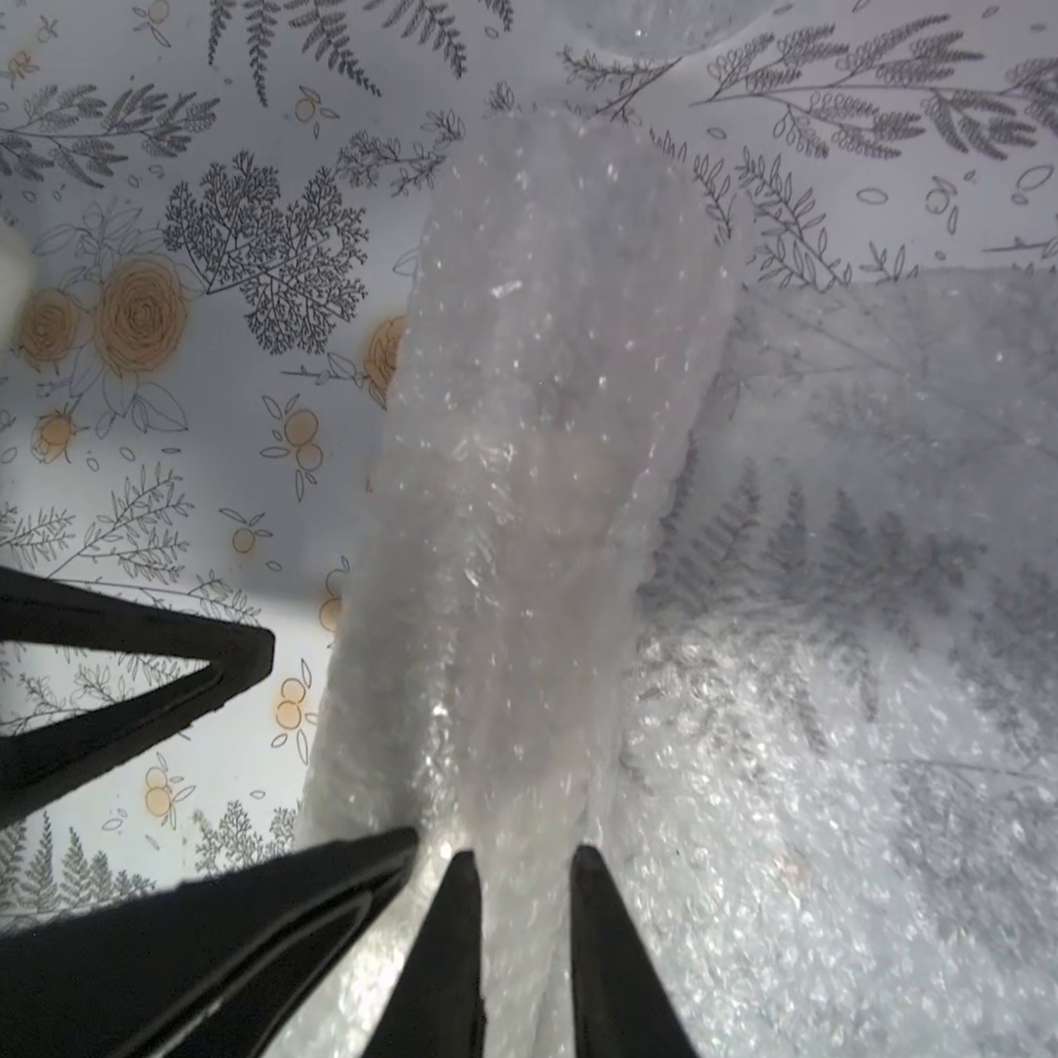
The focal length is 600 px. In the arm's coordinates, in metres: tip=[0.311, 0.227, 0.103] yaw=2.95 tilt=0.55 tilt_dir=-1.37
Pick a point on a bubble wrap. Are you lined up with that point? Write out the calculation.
Bubble wrap: pixel (541, 392)
Going straight down, the gripper lands at: (588, 732)
Gap right in the picture ≈ -0.003 m
Gap up in the picture ≈ 0.082 m
Picture right, in the arm's axes = (cos(yaw), sin(yaw)) = (cos(2.95), sin(2.95)) = (-0.982, 0.190)
Picture up, in the arm's axes = (-sin(yaw), cos(yaw)) = (-0.190, -0.982)
Move = gap right · picture right + gap up · picture up = -0.003 · (-0.982, 0.190) + 0.082 · (-0.190, -0.982) = (-0.013, -0.081) m
Goal = tip + move = (0.311, 0.227) + (-0.013, -0.081) = (0.298, 0.146) m
Length of the move = √((-0.013)² + (-0.081)²) = 0.082 m
Lined up (within 0.02 m)? 0.082 ≥ 0.02, so no
